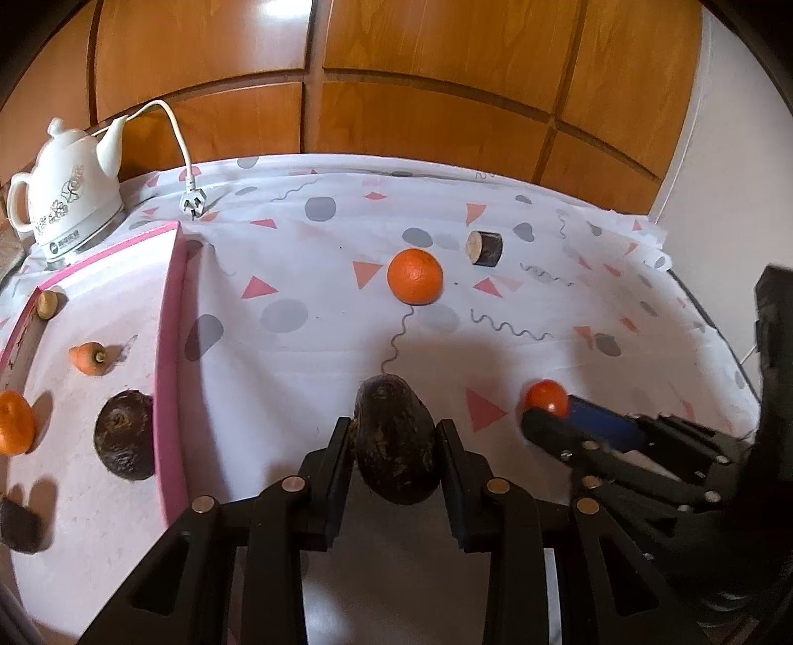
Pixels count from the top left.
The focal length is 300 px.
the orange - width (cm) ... 3.9
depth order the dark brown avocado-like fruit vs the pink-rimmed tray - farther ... pink-rimmed tray
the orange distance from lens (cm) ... 19.7
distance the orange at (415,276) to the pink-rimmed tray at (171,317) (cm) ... 15.5
